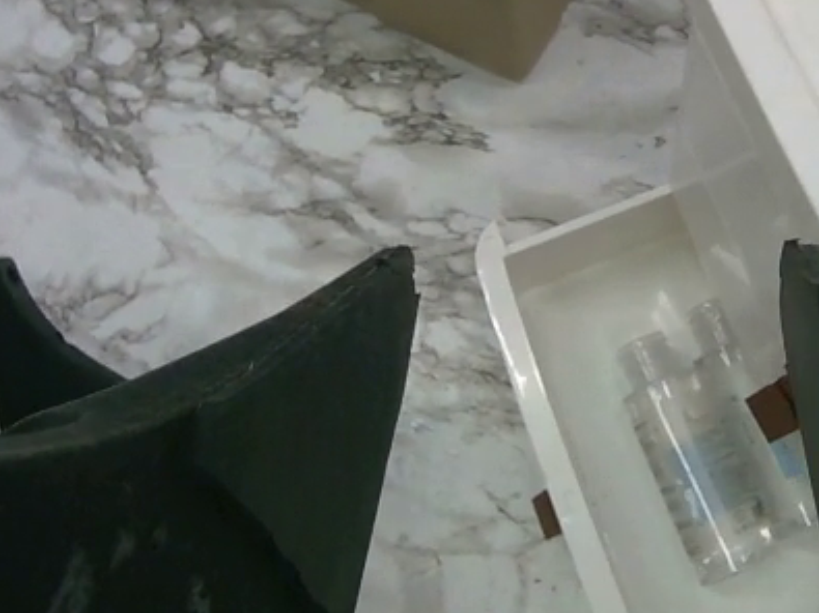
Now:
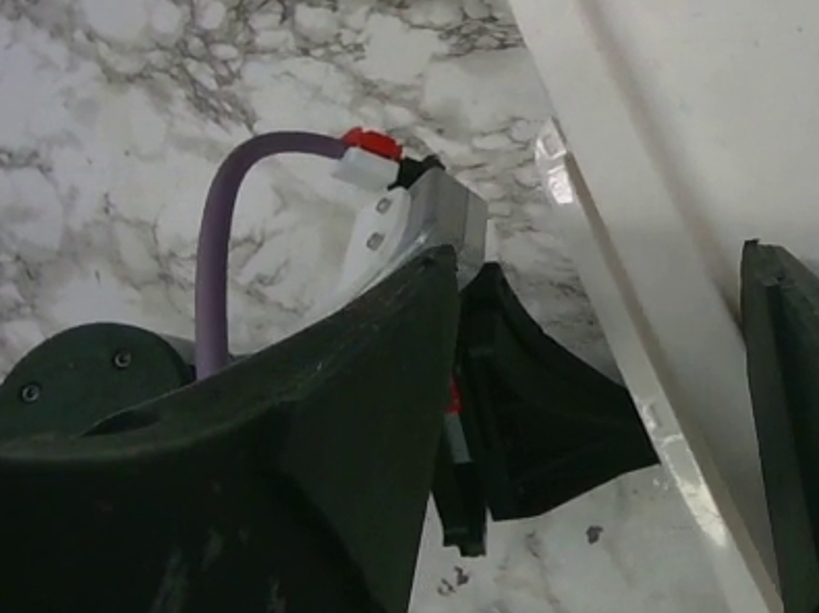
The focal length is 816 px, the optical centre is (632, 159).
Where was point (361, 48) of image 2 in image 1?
[295, 117]
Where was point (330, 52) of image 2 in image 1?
[257, 114]
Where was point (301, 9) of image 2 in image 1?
[230, 66]
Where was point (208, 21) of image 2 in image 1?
[109, 56]
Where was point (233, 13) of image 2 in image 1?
[143, 54]
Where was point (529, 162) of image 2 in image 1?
[465, 252]
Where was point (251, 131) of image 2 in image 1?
[144, 177]
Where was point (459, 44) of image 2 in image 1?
[404, 132]
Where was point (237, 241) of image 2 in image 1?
[100, 291]
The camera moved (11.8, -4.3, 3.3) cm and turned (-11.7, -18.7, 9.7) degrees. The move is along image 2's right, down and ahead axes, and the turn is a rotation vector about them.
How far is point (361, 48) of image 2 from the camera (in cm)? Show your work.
Match in image 1: (295, 117)
Lens distortion: small
Without the rotation = (295, 117) rotated by (11.7, 18.7, -9.7) degrees = (558, -12)
Disparity in x = 558 - 361 = 197 px
Pixels from centre = 558 - 632 = -74 px
Depth = (focal length * move right - pixels from centre * move ahead) / disparity = (816 * 11.8 - (-74) * 3.3) / 197 = (9628.8 - (-244.2)) / 197 = 9873 / 197 = 50.1 cm
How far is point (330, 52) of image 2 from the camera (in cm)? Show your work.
Match in image 1: (257, 114)
Lens distortion: small
Without the rotation = (257, 114) rotated by (11.7, 18.7, -9.7) degrees = (525, -7)
Disparity in x = 525 - 330 = 195 px
Pixels from centre = 525 - 632 = -107 px
Depth = (focal length * move right - pixels from centre * move ahead) / disparity = (816 * 11.8 - (-107) * 3.3) / 195 = (9628.8 - (-353.1)) / 195 = 9981.9 / 195 = 51.2 cm
